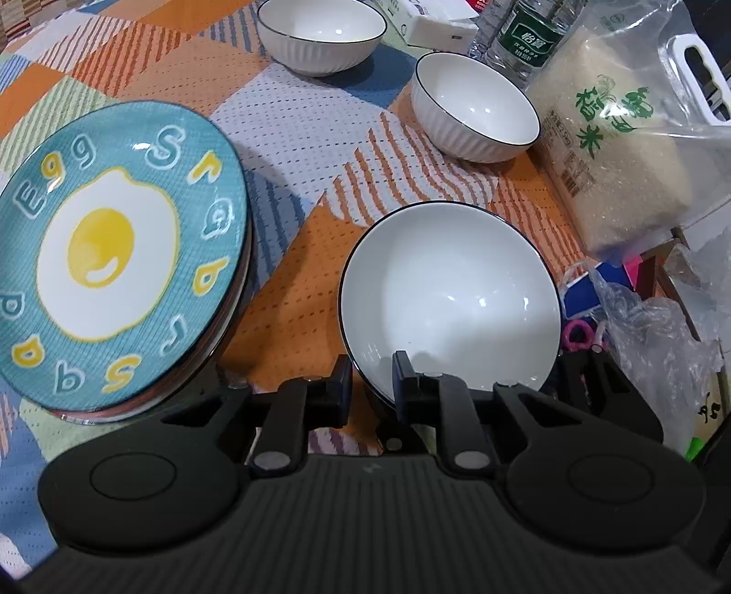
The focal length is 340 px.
[INFO] greater camera distance (the spot at pixel x=268, y=439, the spot at pixel x=102, y=420): The spot at pixel x=102, y=420.
[INFO] depth of the spot at pixel x=185, y=428: 65 mm.
[INFO] depth at the spot at pixel x=496, y=124: 281 mm.
[INFO] farther from lens, the spot at pixel x=256, y=76 or the spot at pixel x=598, y=112: The spot at pixel x=256, y=76.
[INFO] the spot at pixel x=185, y=428 ↔ the spot at pixel x=381, y=211 distance: 203 mm.
[INFO] the spot at pixel x=381, y=211 depth from viewpoint: 242 mm.
